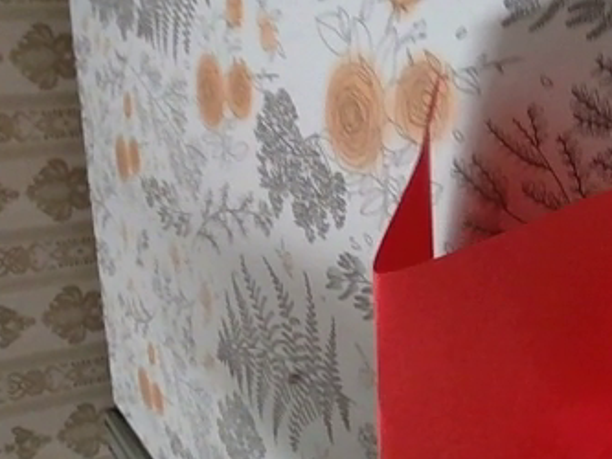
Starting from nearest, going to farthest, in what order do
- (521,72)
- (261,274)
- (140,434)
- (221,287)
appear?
(521,72), (261,274), (221,287), (140,434)

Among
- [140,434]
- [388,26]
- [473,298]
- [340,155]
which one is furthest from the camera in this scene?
[140,434]

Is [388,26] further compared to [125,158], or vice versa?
[125,158]

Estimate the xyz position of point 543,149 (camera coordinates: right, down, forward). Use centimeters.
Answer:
(6.2, -2.1, 19.2)

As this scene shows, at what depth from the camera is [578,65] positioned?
18.0cm

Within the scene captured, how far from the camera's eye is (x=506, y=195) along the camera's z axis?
8.16 inches

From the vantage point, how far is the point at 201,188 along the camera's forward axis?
43.0 centimetres

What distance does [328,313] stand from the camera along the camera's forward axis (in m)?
0.311

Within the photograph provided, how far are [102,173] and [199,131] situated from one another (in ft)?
0.891

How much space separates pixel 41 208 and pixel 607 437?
69.8 cm

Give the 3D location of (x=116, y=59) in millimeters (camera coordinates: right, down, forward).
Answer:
(-150, -134, 563)

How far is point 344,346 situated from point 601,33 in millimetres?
169

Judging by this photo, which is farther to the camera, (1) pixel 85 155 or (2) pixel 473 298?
(1) pixel 85 155

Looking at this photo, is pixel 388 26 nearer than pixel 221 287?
Yes

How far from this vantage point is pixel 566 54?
0.596 ft

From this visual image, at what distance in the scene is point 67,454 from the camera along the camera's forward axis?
817 millimetres

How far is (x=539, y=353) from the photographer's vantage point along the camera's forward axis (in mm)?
159

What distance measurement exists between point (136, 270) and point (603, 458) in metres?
0.475

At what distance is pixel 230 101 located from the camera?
372mm

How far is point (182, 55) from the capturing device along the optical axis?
428 mm

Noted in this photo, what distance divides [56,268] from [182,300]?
0.344 m

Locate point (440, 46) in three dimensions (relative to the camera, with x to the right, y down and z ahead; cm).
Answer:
(4.1, -5.6, 22.4)
